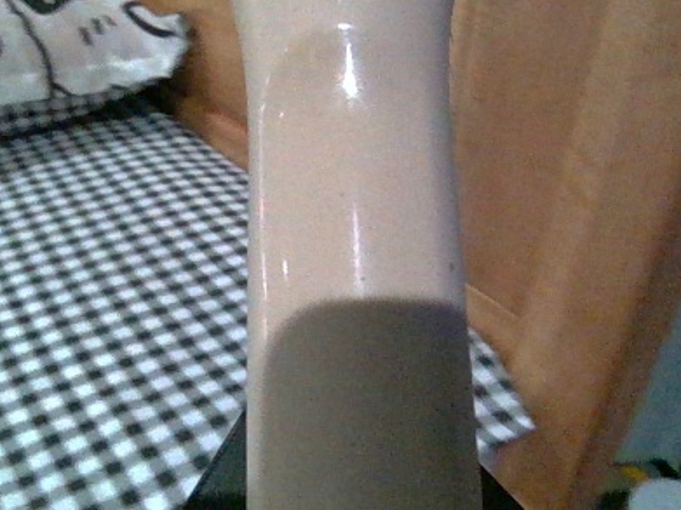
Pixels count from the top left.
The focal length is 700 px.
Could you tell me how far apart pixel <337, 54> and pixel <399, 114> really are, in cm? 1.0 cm.
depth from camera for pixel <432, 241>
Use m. 0.073 m.
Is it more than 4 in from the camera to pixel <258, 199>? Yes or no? No.
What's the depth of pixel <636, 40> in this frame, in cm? 33.8 cm.
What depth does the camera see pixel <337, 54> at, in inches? 3.1 in.
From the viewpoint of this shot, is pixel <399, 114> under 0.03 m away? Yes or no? No.
